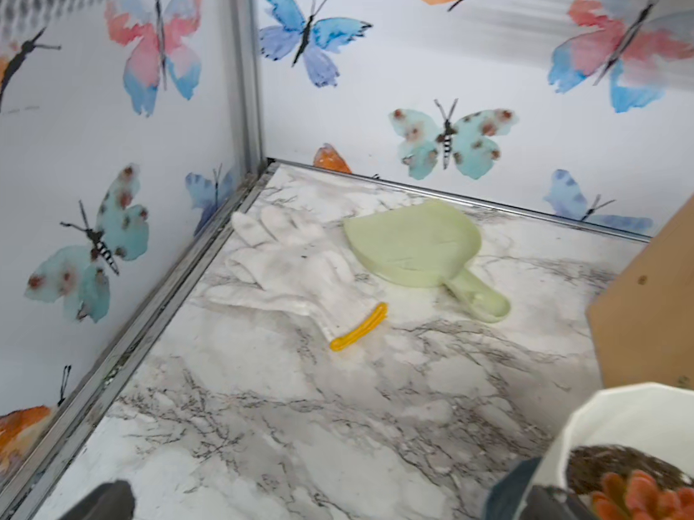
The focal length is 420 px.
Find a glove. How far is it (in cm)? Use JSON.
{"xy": [291, 267], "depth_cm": 42.2}
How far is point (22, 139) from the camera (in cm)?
29.6
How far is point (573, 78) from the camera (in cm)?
46.5
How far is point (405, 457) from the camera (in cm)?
31.7
